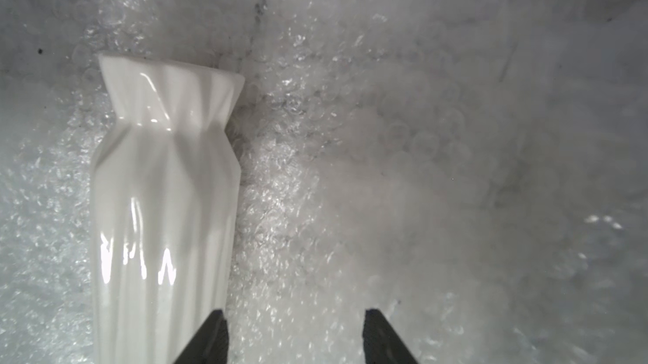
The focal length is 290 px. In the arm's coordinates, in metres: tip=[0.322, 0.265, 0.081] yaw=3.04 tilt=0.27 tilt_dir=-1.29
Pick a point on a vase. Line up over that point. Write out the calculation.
Vase: at (163, 203)
Going straight down, the gripper lands at: (312, 235)
Gap right in the image: about -0.055 m
Gap up in the image: about 0.032 m
Image right, in the arm's axes = (cos(yaw), sin(yaw)) = (cos(3.04), sin(3.04)) = (-0.995, 0.101)
Image up, in the arm's axes = (-sin(yaw), cos(yaw)) = (-0.101, -0.995)
Move = gap right * image right + gap up * image up = -0.055 * (-0.995, 0.101) + 0.032 * (-0.101, -0.995) = (0.051, -0.037) m
New position = tip + move = (0.322, 0.265) + (0.051, -0.037) = (0.373, 0.228) m
Length of the move = sqrt(0.051^2 + (-0.037)^2) = 0.063 m
Lined up to begin with (within 0.02 m)? 0.063 >= 0.02, so no
